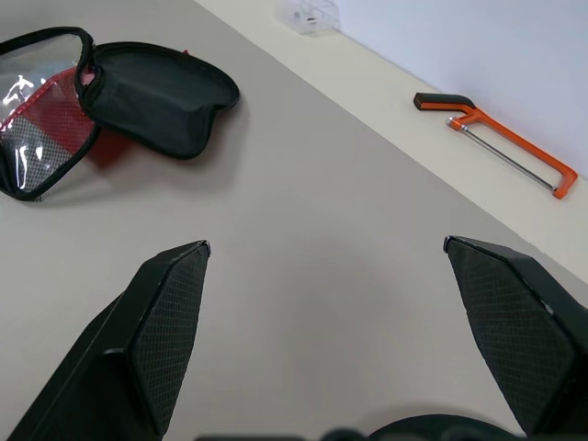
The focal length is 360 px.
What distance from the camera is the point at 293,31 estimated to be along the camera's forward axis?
0.697 m

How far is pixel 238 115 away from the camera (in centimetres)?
43.7

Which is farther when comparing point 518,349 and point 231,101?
point 231,101

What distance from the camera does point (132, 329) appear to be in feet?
0.203

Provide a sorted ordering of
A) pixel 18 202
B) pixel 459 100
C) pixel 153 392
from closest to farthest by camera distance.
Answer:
pixel 153 392, pixel 18 202, pixel 459 100

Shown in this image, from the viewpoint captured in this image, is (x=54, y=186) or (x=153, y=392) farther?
(x=54, y=186)

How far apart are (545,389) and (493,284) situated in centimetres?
2.2

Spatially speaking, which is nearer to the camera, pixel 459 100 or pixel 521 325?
pixel 521 325

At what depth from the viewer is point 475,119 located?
567mm

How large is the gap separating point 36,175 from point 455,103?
572 mm

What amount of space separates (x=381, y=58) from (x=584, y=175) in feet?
1.271

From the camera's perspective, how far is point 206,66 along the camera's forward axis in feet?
1.497

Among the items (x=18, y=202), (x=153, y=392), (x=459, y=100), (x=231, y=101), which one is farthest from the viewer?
(x=459, y=100)

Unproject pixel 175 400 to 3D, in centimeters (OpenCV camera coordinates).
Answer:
(-2.4, 3.9, 7.7)

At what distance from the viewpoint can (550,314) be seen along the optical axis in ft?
0.208

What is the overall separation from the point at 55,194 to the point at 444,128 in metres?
0.514

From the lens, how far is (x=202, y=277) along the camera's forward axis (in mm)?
100

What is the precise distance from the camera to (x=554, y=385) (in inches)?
2.46

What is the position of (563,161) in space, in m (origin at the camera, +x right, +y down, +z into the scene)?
(0.402, -0.087, 0.525)

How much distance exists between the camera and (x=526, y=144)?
21.12 inches

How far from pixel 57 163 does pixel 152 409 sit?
31.1 cm

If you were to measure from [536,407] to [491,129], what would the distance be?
593 millimetres

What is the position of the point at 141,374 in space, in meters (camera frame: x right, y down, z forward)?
(-0.026, 0.027, 0.062)
